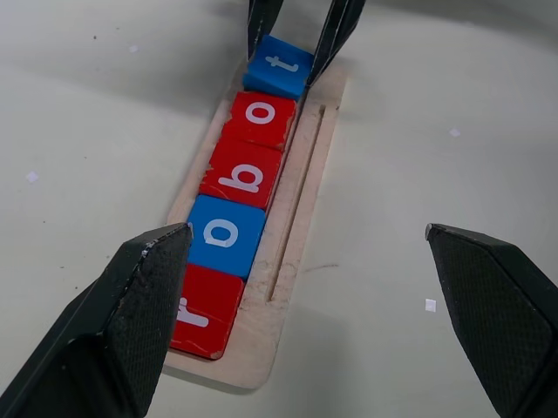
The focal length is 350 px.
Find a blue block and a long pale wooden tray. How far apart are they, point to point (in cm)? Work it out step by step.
Blue block: at (227, 228), depth: about 14.5 cm
Long pale wooden tray: at (245, 365), depth: about 12.6 cm
Gap in the image plane: about 5.0 cm
Depth gap = 14.5 - 12.6 = 1.9 cm
Total distance = sqrt(gap in the image plane^2 + depth gap^2) = sqrt(5.0^2 + 1.9^2) = 5.3 cm
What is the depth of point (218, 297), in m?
0.132
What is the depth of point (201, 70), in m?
0.189
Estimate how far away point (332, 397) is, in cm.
12.2
